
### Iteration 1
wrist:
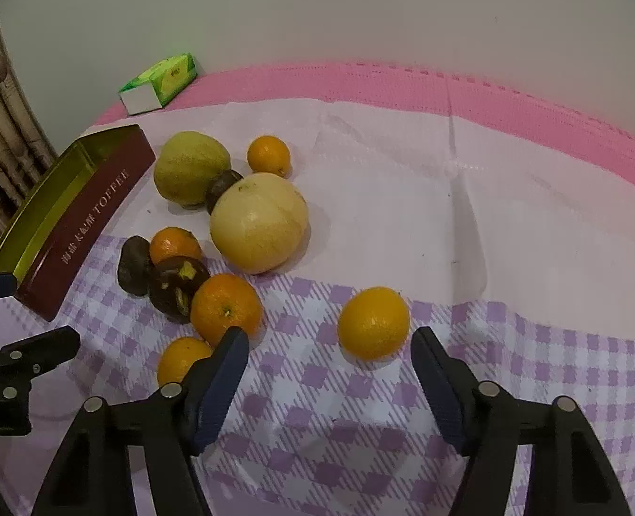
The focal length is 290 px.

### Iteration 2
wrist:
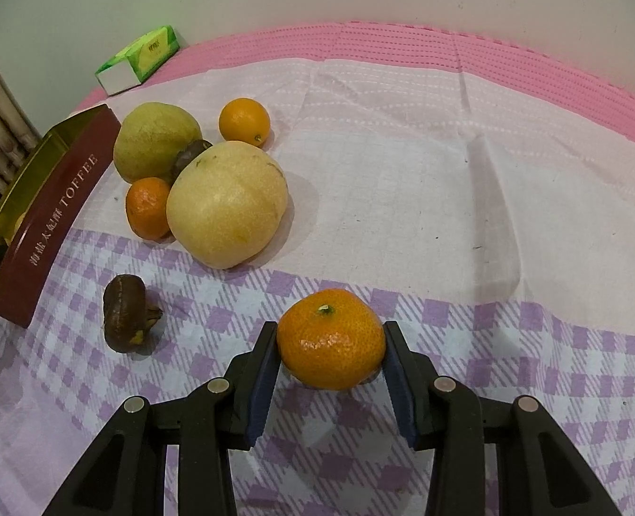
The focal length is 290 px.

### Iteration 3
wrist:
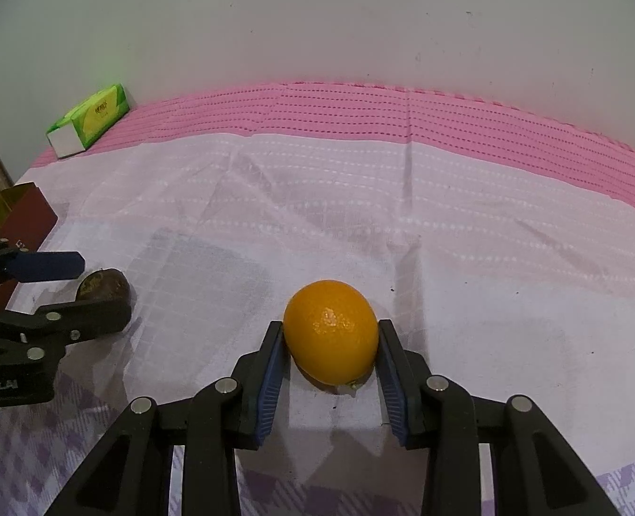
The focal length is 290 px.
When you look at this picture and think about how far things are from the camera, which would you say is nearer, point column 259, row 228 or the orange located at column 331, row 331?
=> orange located at column 331, row 331
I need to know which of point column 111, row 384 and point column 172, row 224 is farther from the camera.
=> point column 172, row 224
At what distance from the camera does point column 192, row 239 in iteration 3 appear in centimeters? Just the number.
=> 17.0
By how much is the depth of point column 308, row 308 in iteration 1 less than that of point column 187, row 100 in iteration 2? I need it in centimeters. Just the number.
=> 8.6
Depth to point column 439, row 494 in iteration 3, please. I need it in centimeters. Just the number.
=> 4.0
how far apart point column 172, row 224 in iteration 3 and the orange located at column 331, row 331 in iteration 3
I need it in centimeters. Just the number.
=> 14.1
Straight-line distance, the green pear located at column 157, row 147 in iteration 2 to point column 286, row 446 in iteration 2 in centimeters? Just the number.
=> 18.3
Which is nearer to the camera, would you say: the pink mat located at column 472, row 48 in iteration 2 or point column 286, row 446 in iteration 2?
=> point column 286, row 446 in iteration 2
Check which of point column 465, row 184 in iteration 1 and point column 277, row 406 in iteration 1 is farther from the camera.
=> point column 465, row 184 in iteration 1
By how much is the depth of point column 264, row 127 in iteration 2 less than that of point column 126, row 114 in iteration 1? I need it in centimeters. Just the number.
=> 24.5
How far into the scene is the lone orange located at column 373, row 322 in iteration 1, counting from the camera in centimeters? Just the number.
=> 13.3
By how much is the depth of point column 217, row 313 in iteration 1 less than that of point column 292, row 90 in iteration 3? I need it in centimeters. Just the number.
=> 17.0
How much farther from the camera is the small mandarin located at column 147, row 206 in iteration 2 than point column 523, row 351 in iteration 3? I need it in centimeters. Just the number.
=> 3.7
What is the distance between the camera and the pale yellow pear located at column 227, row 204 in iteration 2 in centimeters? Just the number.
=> 12.0
